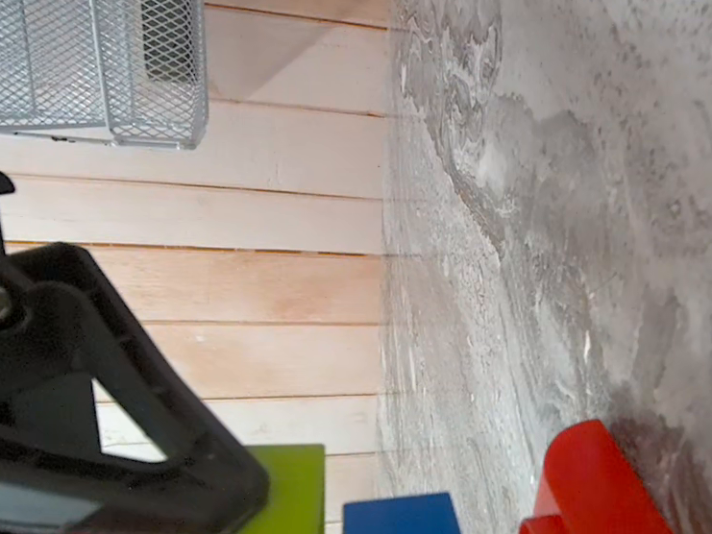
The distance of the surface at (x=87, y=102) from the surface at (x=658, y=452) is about 44.8 cm.
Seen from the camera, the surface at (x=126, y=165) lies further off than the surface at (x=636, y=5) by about 46.5 cm.
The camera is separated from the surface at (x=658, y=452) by 10.9 cm.
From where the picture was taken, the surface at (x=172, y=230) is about 60.2 cm away.
